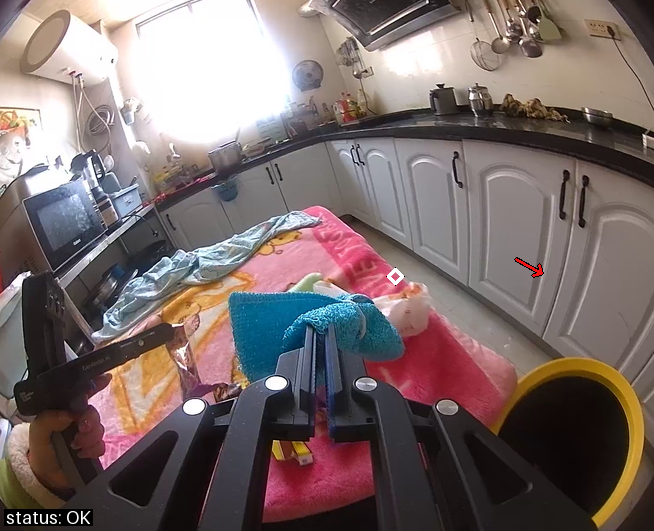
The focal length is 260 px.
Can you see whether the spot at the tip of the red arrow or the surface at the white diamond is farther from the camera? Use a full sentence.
Comparing the spot at the tip of the red arrow with the surface at the white diamond, the object at greater depth is the spot at the tip of the red arrow.
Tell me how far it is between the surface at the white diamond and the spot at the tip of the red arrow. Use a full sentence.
The surface at the white diamond and the spot at the tip of the red arrow are 0.541 meters apart.
